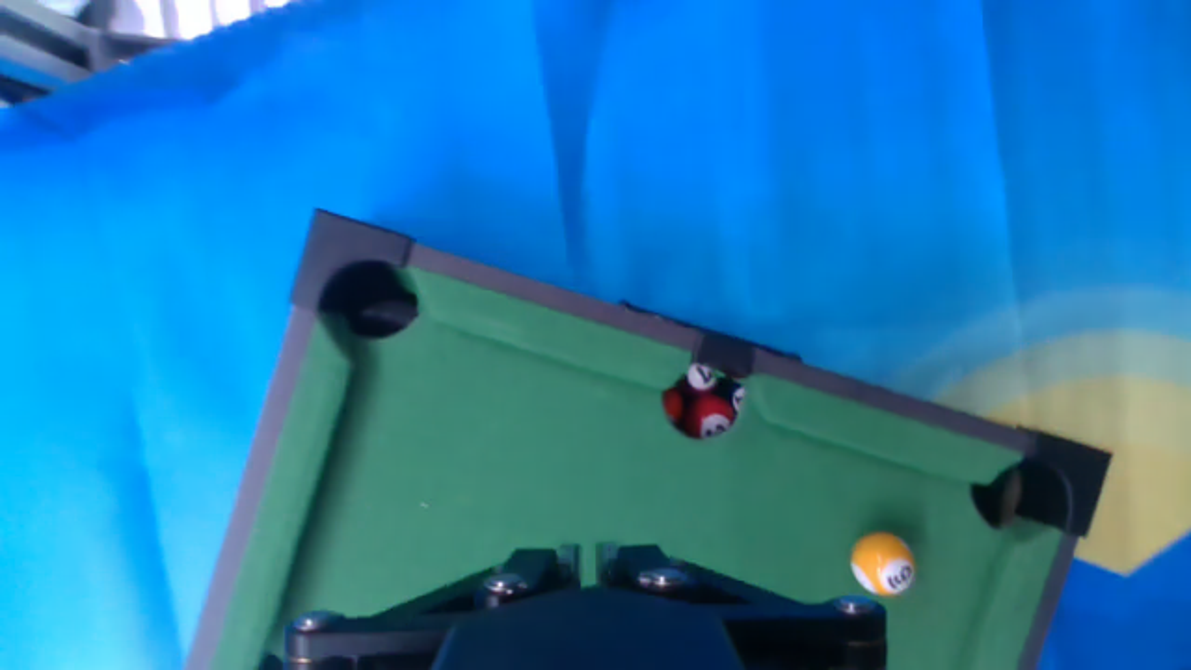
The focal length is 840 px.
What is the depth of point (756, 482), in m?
0.368
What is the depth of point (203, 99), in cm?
39.1
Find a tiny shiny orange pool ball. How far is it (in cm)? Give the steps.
Location: (883, 566)
Edges: (851, 563), (914, 563)
Size in the image = 914 - 851 = 63 px
True size ≈ 2.6 cm
Depth = focal length * true size / size in the image = 840 * 2.6 / 63 = 34.7 cm
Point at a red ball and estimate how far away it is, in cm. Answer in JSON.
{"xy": [709, 417], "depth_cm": 39.0}
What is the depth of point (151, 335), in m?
0.397
